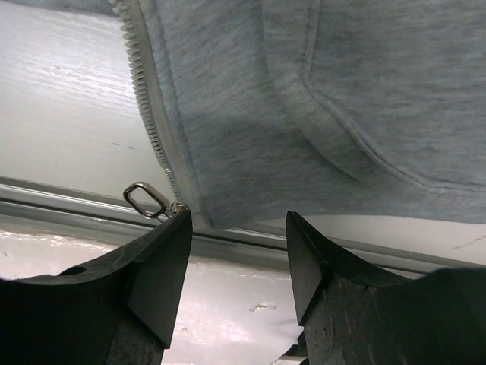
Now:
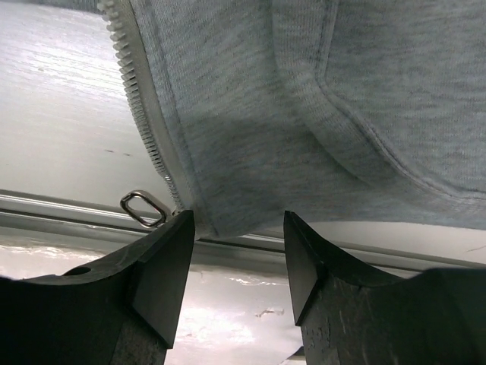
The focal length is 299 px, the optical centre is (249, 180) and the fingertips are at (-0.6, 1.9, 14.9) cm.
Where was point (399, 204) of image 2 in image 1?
[380, 196]
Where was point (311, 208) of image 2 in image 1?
[301, 201]
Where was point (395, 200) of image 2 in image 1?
[376, 192]
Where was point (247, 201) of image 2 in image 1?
[241, 193]
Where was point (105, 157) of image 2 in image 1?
[111, 150]
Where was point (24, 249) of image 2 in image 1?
[32, 237]
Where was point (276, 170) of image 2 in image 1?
[267, 164]
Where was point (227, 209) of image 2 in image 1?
[222, 201]
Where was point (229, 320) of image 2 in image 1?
[224, 314]
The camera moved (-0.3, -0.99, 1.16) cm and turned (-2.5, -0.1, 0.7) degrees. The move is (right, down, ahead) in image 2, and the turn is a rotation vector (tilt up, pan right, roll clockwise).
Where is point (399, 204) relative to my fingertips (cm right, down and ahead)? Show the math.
In image 1: (380, 196)
Lens distortion: small
Without the rotation = (380, 196) rotated by (2.5, 0.1, -0.7) degrees = (381, 181)
Shift in y = 181 − 204 = -23 px
Pixels from centre = 181 − 180 = 1 px
Depth = (focal length × move down − pixels from centre × move ahead) ÷ shift = (299 × (-0.99) − 1 × 1.16) ÷ (-23) = (-296.01 − 1.16) ÷ (-23) = -297.17 ÷ (-23) = 12.9 cm
Right of the camera = (x − centre x) × depth ÷ focal length = (399 − 249) × 12.9 ÷ 299 = 6.5 cm
Down from the camera = (y − centre y) × depth ÷ focal length = (204 − 180) × 12.9 ÷ 299 = 1.0 cm
From the fingertips = (right, down, depth) − fingertips = (6.5, 1.0, 12.9) − (-0.6, 1.9, 14.9) = (7.1, -0.9, -2.0) cm
Would closing now pinch that exact spot? no
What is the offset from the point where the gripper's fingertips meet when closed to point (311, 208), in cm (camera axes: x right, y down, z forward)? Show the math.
In image 1: (301, 201)
Lens distortion: small
Without the rotation = (301, 201) rotated by (2.5, 0.1, -0.7) degrees = (302, 187)
Shift in y = 187 − 208 = -21 px
Pixels from centre = 187 − 180 = 7 px
Depth = (focal length × move down − pixels from centre × move ahead) ÷ shift = (299 × (-0.99) − 7 × 1.16) ÷ (-21) = (-296.01 − 8.12) ÷ (-21) = -304.13 ÷ (-21) = 14.5 cm
Right of the camera = (x − centre x) × depth ÷ focal length = (311 − 249) × 14.5 ÷ 299 = 3.0 cm
Down from the camera = (y − centre y) × depth ÷ focal length = (208 − 180) × 14.5 ÷ 299 = 1.4 cm
From the fingertips = (right, down, depth) − fingertips = (3.0, 1.4, 14.5) − (-0.6, 1.9, 14.9) = (3.6, -0.5, -0.4) cm
Would closing now pinch that exact spot? maybe
